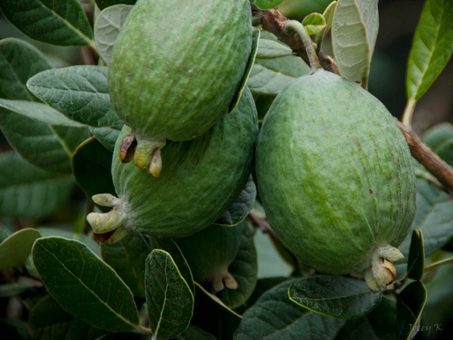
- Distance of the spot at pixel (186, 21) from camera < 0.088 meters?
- No.
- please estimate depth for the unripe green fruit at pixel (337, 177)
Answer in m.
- Its depth is about 0.219 meters.
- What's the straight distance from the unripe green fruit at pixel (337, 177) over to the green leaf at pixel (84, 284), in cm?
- Close to 9.0 centimeters.
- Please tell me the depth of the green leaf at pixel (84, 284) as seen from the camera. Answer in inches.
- Close to 10.2 inches.
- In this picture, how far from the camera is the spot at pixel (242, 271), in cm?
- The camera is 29.0 centimeters from the spot at pixel (242, 271).
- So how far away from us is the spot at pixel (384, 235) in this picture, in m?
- The depth is 0.226 meters.
